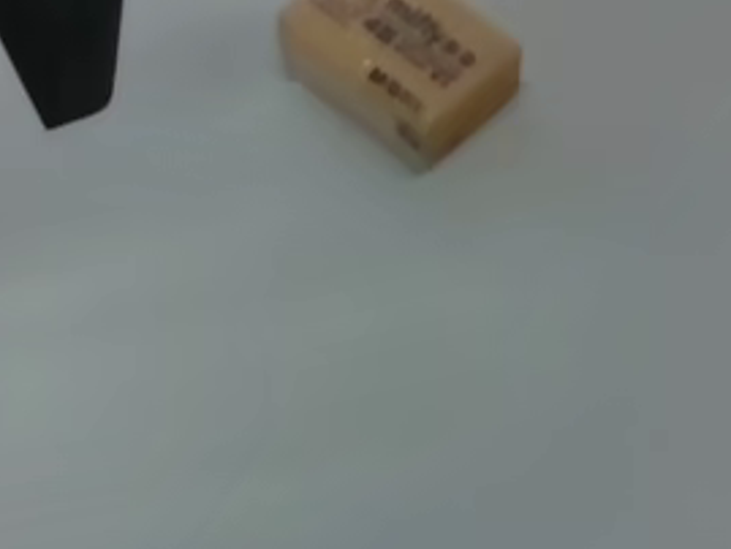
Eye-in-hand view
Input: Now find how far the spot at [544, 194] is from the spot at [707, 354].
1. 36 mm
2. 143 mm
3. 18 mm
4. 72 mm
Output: 1
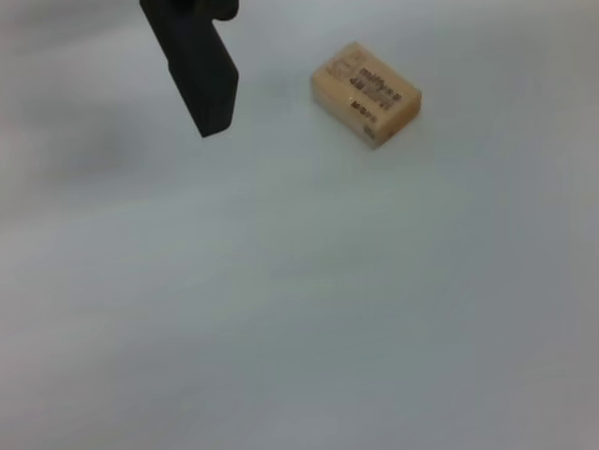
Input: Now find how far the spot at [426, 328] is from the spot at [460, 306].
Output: 13 mm
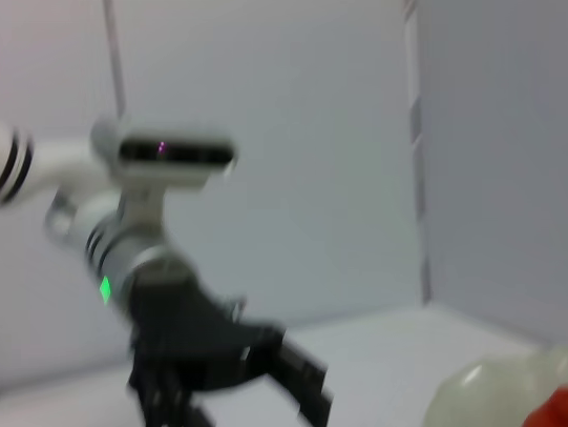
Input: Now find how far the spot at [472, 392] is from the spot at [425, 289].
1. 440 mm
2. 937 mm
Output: 1
